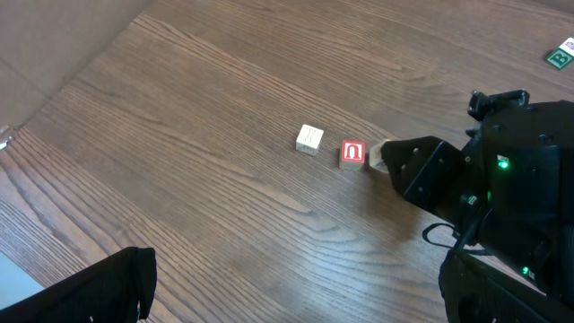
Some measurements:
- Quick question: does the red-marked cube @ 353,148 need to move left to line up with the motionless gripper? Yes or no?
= Yes.
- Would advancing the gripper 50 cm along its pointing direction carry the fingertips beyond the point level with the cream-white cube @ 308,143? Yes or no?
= Yes.
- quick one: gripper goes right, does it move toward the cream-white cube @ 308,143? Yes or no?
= Yes.
